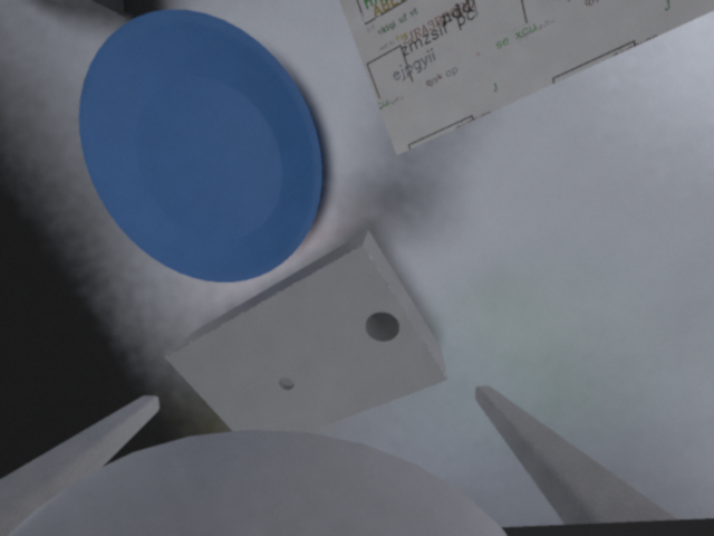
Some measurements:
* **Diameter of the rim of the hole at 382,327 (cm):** 1.9
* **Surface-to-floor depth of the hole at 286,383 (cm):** 0.4
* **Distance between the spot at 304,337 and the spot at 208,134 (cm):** 12.3
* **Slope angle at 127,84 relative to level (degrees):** 22
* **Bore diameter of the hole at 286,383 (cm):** 1.0
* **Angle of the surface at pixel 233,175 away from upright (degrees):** 90
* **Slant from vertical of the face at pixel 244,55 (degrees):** 66
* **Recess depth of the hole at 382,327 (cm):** 2.1
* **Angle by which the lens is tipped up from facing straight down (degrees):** 22
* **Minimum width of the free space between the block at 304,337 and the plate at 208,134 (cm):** 1.0
